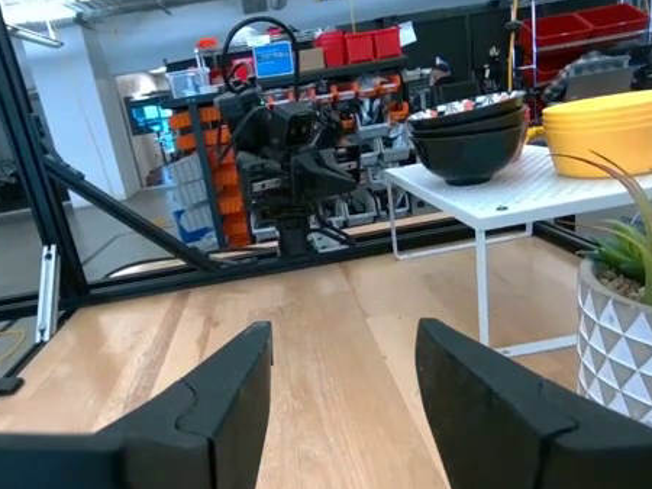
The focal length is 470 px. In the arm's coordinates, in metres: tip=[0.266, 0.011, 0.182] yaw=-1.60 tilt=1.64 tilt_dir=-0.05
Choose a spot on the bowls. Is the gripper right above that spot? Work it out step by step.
Bowls: pixel (474, 140)
Where the gripper would land: below the image
Gap right in the image ≈ 0.165 m
Gap up in the image ≈ 0.363 m
Image right, in the arm's axes = (cos(yaw), sin(yaw)) = (cos(-1.60), sin(-1.60)) = (-0.029, -1.000)
Image up, in the arm's axes = (-sin(yaw), cos(yaw)) = (1.000, -0.029)
Move = gap right · image right + gap up · image up = 0.165 · (-0.029, -1.000) + 0.363 · (1.000, -0.029) = (0.358, -0.176) m
Goal = tip + move = (0.266, 0.011) + (0.358, -0.176) = (0.624, -0.165) m
Distance to move = √(0.358² + (-0.176)²) = 0.399 m
Lined up (within 0.02 m)? 0.399 ≥ 0.02, so no
